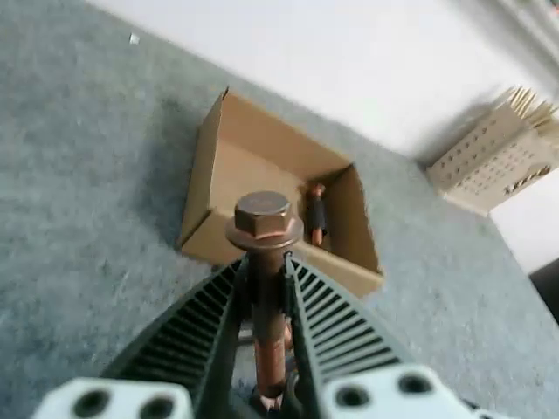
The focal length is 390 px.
**Which lies at a shorter distance from the camera: the cardboard box at (210, 174) or the copper bolt at (265, 229)?
(a) the cardboard box (b) the copper bolt**
b

**Which is at less depth: pixel (7, 116) or pixel (417, 207)?
(a) pixel (417, 207) (b) pixel (7, 116)**
b

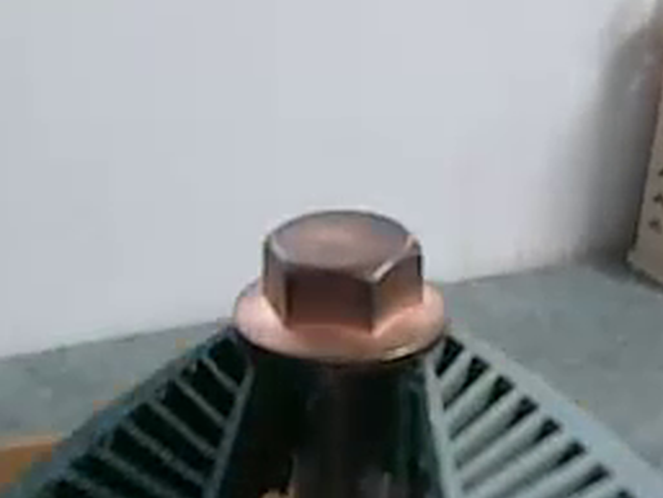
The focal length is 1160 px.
**Which lies at a shorter distance from the camera: the bolt at (339, 277) or pixel (78, 89)?
(a) the bolt at (339, 277) (b) pixel (78, 89)**
a

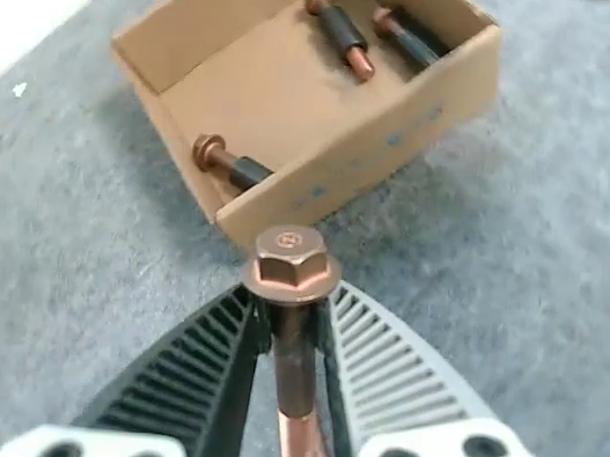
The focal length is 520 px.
**Which lies at a shorter distance from the camera: the cardboard box at (389, 141) or pixel (315, 257)?
(a) the cardboard box at (389, 141) (b) pixel (315, 257)**
b

